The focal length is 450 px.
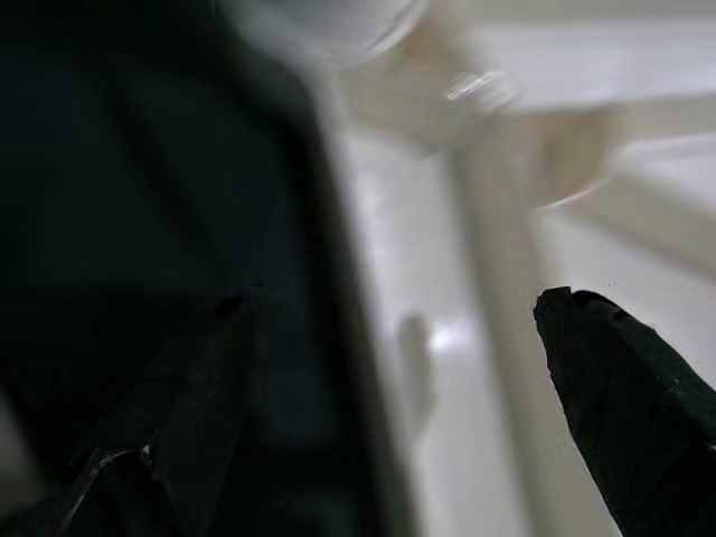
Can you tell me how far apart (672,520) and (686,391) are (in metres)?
0.02

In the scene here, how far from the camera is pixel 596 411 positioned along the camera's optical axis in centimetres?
7.9

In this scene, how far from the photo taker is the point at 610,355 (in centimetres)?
7.5

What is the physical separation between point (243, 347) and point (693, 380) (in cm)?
7.3

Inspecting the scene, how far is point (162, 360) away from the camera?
0.07m

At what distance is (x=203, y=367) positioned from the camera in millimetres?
69

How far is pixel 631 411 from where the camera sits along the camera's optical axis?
70 mm

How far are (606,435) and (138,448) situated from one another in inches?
2.83

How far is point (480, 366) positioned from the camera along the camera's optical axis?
178mm

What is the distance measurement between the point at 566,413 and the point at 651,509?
0.02 metres

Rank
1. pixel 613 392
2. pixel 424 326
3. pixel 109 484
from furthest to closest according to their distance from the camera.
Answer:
1. pixel 424 326
2. pixel 613 392
3. pixel 109 484

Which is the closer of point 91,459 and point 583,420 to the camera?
point 91,459

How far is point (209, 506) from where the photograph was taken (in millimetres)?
74

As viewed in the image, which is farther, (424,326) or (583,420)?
(424,326)

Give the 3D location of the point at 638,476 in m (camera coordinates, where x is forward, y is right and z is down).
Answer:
(0.069, 0.042, 0.032)

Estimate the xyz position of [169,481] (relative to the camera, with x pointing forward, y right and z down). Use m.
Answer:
(0.061, -0.026, 0.029)

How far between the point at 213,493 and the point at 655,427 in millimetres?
69

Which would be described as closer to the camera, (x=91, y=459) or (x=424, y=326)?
(x=91, y=459)

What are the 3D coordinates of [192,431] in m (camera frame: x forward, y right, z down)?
(0.065, -0.024, 0.024)

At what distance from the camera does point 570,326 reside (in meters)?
0.09

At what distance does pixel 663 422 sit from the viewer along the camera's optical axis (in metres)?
0.06

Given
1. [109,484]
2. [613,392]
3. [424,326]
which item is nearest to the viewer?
[109,484]
